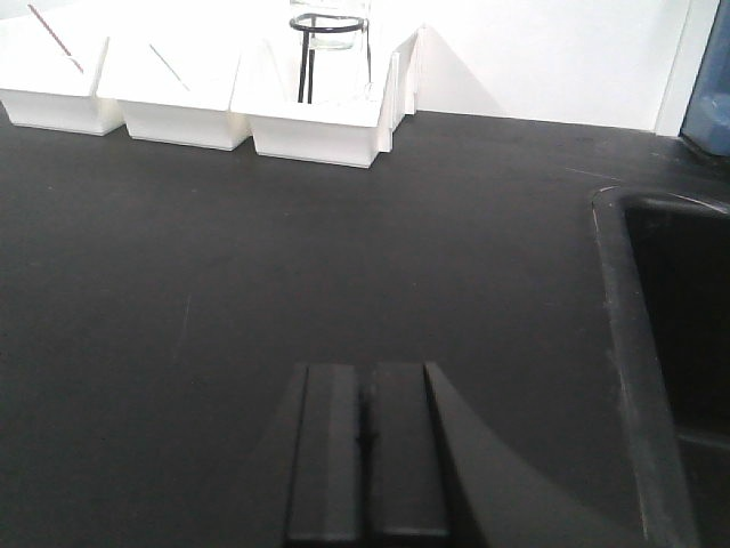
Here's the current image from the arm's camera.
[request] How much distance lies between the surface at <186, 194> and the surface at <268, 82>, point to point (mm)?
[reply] 173 mm
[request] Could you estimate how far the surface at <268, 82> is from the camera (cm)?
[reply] 63.0 cm
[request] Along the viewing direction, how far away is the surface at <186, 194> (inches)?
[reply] 21.4 in
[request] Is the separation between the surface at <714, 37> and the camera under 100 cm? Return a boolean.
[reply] true
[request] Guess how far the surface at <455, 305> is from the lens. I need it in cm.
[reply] 40.5 cm
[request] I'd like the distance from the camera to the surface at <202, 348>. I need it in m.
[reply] 0.363 m
